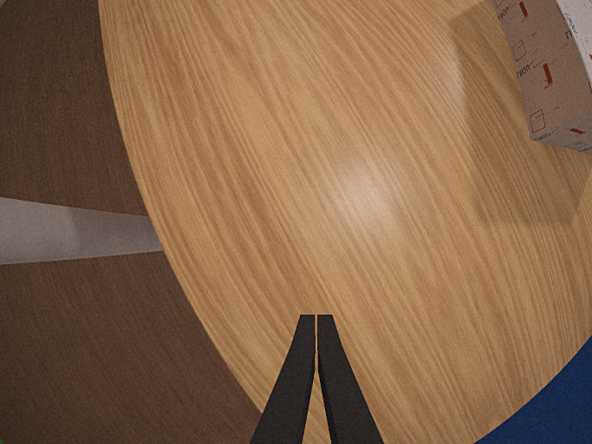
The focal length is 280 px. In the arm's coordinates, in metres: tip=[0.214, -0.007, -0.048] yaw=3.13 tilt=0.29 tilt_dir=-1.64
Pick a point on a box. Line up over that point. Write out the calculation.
Box: at (564, 61)
Where the gripper would land: (314, 296)
Error right in the image: about 0.156 m
Error up in the image: about 0.135 m
Image right, in the arm's axes = (cos(yaw), sin(yaw)) = (cos(3.13), sin(3.13)) = (-1.000, 0.012)
Image up, in the arm's axes = (-sin(yaw), cos(yaw)) = (-0.012, -1.000)
Move = error right * image right + error up * image up = 0.156 * (-1.000, 0.012) + 0.135 * (-0.012, -1.000) = (-0.158, -0.133) m
Target = tip + move = (0.214, -0.007) + (-0.158, -0.133) = (0.056, -0.140) m
Distance to move = sqrt((-0.158)^2 + (-0.133)^2) = 0.207 m
Lined up to begin with (within 0.02 m)? 0.207 >= 0.02, so no
